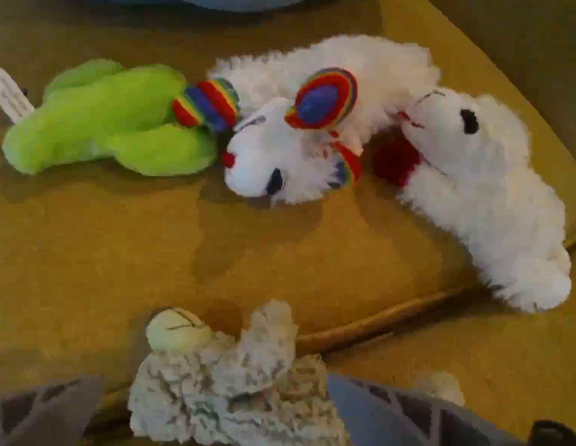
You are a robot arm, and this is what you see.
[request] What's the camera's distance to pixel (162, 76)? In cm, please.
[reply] About 19.6 cm
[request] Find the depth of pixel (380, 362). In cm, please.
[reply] About 20.5 cm
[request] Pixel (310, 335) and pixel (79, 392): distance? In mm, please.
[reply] About 148 mm
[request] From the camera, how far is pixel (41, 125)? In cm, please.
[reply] About 16.1 cm
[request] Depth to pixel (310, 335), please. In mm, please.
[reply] About 213 mm
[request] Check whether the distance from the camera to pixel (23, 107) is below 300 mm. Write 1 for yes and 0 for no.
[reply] 1
